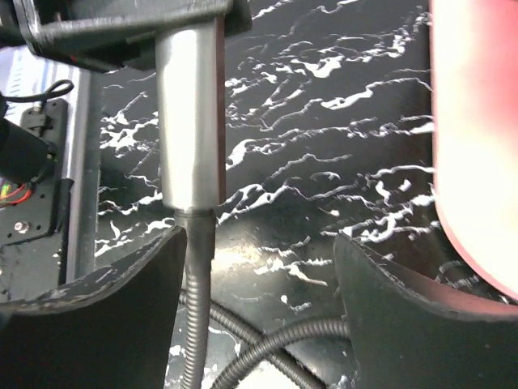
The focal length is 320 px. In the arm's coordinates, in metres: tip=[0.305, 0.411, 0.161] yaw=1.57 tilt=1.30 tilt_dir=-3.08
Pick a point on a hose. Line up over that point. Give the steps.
Hose: pixel (281, 360)
Where the gripper would land: (297, 285)
Offset right in the picture ≈ -0.016 m
Offset up in the picture ≈ -0.059 m
Picture right, in the arm's axes = (cos(yaw), sin(yaw)) = (cos(1.57), sin(1.57)) = (0.001, 1.000)
Picture up, in the arm's axes = (-sin(yaw), cos(yaw)) = (-1.000, 0.001)
Move = offset right · picture right + offset up · picture up = -0.016 · (0.001, 1.000) + (-0.059) · (-1.000, 0.001) = (0.059, -0.016) m
New position = tip + move = (0.305, 0.411) + (0.059, -0.016) = (0.364, 0.395) m
Length of the move = √(0.059² + (-0.016)²) = 0.061 m
Lined up already (within 0.02 m)? 0.061 ≥ 0.02, so no
